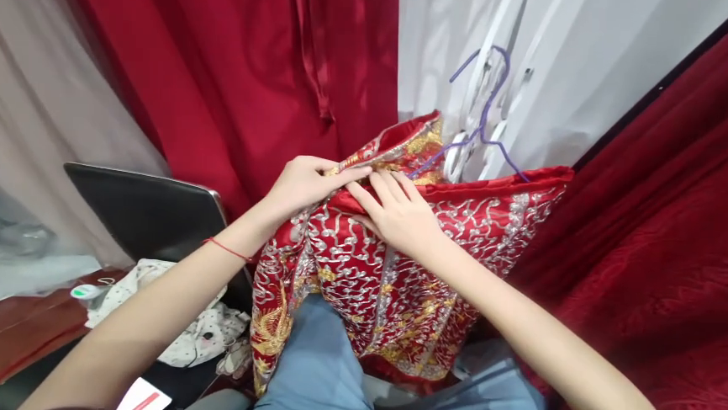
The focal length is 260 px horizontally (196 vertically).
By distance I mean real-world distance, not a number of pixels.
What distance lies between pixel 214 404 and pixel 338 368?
20.7 centimetres

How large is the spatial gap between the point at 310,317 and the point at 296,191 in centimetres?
41.5

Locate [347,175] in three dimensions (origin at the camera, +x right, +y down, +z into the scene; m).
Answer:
(-0.018, -0.042, 0.312)

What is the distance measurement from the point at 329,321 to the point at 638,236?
0.551m

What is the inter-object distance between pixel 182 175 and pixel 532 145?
0.709 metres

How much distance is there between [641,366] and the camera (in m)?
0.250

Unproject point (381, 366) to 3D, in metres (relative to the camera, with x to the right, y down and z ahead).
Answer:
(0.059, 0.749, 0.831)

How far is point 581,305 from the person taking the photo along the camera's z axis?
13.53 inches

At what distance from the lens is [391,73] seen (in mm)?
529

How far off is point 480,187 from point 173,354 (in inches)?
28.20

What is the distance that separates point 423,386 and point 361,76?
117.1 centimetres

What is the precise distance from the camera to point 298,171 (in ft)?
0.972

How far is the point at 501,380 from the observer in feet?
1.353

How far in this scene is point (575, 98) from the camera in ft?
1.681

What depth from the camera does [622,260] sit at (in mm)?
309

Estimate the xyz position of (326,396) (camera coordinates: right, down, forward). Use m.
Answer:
(-0.064, 0.423, 0.391)

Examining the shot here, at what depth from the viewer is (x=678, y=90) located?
349 millimetres

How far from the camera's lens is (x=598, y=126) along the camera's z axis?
51.6cm
